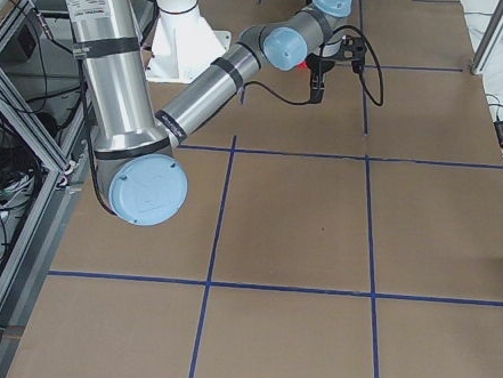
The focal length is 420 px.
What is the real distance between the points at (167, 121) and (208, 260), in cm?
41.4
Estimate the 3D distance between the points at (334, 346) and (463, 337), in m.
0.295
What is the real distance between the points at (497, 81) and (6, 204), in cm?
219.8
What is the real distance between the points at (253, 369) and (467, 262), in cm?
58.2
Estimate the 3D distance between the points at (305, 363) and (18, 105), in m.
1.603
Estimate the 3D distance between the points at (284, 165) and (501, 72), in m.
0.978
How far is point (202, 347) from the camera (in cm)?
94.0
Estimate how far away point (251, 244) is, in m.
1.084
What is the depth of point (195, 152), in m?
1.251
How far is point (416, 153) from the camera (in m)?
1.254
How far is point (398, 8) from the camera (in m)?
1.659
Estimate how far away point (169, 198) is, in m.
0.660
